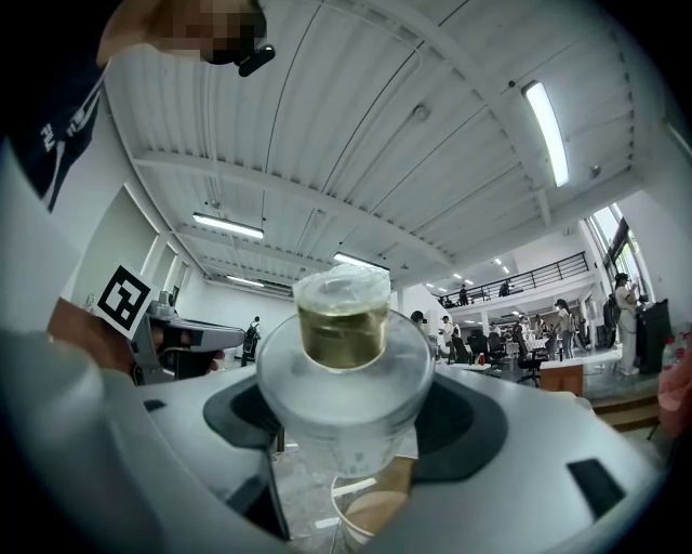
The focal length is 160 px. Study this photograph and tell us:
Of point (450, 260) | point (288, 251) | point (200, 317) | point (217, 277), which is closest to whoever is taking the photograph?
point (450, 260)

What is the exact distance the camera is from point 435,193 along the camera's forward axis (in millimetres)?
1775

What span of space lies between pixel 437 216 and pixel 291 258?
302.2 cm

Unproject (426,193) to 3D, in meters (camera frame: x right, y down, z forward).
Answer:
(0.990, -1.074, 1.799)

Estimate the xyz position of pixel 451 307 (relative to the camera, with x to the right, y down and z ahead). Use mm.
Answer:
(4440, 1272, 6247)

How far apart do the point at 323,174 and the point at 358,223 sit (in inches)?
32.00

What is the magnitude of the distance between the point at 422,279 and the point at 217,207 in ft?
13.695

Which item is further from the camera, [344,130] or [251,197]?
[251,197]

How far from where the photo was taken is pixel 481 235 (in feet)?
7.700

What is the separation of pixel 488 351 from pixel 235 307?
7432 mm

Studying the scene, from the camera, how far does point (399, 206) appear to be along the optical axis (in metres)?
2.072

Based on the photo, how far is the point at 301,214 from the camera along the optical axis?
7.818 feet

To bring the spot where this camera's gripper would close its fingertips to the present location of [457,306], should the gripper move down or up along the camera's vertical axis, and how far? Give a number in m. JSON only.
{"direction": "down", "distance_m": 1.156}

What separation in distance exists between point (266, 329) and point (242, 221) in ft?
13.522

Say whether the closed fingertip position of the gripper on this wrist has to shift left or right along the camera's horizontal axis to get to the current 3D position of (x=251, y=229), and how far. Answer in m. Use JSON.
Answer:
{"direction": "left", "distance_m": 1.483}

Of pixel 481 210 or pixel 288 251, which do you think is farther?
pixel 288 251

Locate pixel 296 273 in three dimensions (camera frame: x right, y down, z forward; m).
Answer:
(-1.525, -0.149, 4.711)

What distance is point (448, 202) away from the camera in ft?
6.153

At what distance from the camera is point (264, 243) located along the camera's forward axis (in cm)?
325.3

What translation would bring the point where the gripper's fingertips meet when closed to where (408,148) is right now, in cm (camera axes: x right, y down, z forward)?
(60.8, -134.8, 121.1)

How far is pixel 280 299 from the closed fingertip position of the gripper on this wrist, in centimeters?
635.0

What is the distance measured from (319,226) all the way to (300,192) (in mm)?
828

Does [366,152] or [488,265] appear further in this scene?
[488,265]

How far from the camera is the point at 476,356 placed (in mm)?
2458

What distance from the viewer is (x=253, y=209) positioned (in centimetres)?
226.3

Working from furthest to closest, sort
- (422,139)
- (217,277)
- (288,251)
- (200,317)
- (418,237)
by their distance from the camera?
1. (217,277)
2. (200,317)
3. (288,251)
4. (418,237)
5. (422,139)

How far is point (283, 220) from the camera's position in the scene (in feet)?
8.228
